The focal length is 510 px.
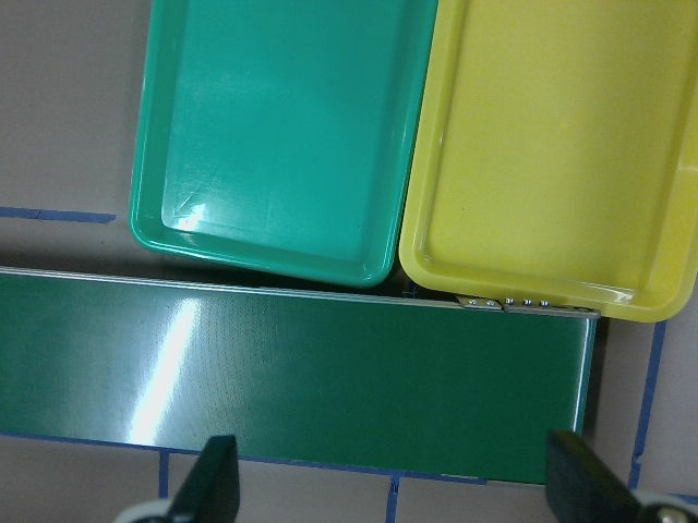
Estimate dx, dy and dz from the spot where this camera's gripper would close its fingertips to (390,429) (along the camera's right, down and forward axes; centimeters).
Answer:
(2.3, 8.9, 28.1)

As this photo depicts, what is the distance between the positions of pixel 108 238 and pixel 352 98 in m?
0.278

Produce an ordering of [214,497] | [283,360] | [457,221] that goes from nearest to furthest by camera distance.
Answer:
[214,497]
[283,360]
[457,221]

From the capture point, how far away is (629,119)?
45.8 cm

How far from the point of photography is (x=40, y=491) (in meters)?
0.554

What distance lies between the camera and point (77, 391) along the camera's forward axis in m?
0.457

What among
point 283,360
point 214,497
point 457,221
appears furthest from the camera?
point 457,221

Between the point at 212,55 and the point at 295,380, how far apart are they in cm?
30.9

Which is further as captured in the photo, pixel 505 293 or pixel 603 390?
pixel 603 390

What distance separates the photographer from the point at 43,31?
0.481 meters

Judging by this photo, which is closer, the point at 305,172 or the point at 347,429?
the point at 347,429

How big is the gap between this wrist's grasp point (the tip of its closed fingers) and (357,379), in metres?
0.281

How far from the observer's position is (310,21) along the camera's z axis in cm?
46.3

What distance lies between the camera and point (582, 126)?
0.461m

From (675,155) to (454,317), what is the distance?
0.255 meters

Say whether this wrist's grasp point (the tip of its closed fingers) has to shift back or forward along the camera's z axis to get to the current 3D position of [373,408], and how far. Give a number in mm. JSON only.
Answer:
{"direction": "forward", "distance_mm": 279}

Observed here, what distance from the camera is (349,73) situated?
46.8cm

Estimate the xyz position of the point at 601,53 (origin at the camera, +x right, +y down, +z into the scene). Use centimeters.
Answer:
(22.3, -18.6, 45.1)

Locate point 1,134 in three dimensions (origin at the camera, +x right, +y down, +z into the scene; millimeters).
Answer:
(-346, -126, 499)

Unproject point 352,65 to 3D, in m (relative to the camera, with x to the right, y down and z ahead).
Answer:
(0.001, -0.180, 0.467)

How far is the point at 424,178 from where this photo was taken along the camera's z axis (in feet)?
1.475

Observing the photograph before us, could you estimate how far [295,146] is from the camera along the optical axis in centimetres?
48.1

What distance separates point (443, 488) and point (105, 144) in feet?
1.588

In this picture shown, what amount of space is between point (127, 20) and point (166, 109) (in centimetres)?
9.2

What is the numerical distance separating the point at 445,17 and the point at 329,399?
34.2 cm

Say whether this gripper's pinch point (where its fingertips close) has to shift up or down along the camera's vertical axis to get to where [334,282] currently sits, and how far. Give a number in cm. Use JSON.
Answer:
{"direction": "up", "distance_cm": 3.8}

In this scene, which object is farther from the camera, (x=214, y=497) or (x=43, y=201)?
(x=43, y=201)
